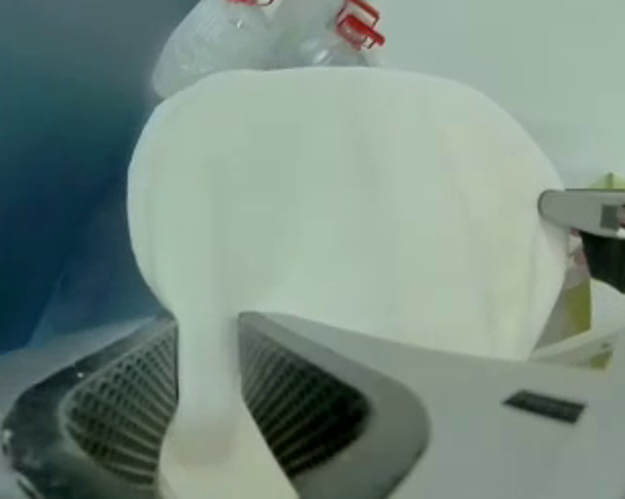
Q: Which is farther from the spot the photo was taken from, the spot at pixel (x=421, y=25) or the spot at pixel (x=195, y=19)?
A) the spot at pixel (x=195, y=19)
B) the spot at pixel (x=421, y=25)
A: B
Q: Please determine how far apart the spot at pixel (x=242, y=1) and the spot at pixel (x=360, y=17) are.
A) 14.5 inches
B) 4.3 inches
C) 7.9 inches
A: A
Q: I'm trying to figure out if the spot at pixel (x=262, y=29) or the spot at pixel (x=360, y=17) is closer to the camera. Which?
A) the spot at pixel (x=360, y=17)
B) the spot at pixel (x=262, y=29)
A: B
Q: Estimate the real-world distance between the spot at pixel (x=421, y=25) and the spot at pixel (x=185, y=72).
A) 26.2 inches
B) 54.1 inches
C) 37.7 inches
A: A
Q: So how far is the spot at pixel (x=331, y=63) from the spot at pixel (x=195, y=19)?
A) 9.3 inches
B) 13.9 inches
A: B
Q: Can you tell how much farther the camera is from the spot at pixel (x=331, y=63) than from the spot at pixel (x=185, y=72)?
A) 2.8 inches
B) 6.0 inches
C) 0.6 inches
D) 1.3 inches
A: B
Q: Guess how far the spot at pixel (x=242, y=1) is from the lens.
A) 9.1 inches
B) 18.6 inches
A: B
